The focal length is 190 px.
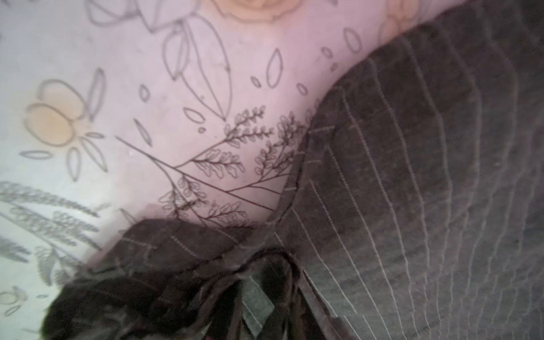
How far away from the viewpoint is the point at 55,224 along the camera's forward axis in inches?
2.47

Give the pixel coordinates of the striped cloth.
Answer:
(265, 282)

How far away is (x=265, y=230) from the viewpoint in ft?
0.276

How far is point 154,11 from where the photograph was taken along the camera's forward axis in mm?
47

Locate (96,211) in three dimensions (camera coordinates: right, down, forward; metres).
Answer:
(-0.057, 0.011, 0.065)

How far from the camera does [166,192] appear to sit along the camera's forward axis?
6.8cm

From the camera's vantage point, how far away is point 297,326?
2.65 inches

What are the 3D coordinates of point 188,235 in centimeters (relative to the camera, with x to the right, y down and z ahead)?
(-3.1, 2.2, 7.7)

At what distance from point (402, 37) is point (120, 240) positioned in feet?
0.390

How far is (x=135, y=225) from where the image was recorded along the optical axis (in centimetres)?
7.0

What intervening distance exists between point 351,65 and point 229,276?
0.089 meters

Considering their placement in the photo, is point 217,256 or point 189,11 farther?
point 217,256

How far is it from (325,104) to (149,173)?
6.4 centimetres

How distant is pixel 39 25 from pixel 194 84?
0.111 ft

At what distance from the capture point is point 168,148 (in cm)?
6.2

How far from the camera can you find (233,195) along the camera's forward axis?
0.075 m

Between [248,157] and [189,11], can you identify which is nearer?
[189,11]

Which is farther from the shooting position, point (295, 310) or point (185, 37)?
point (295, 310)
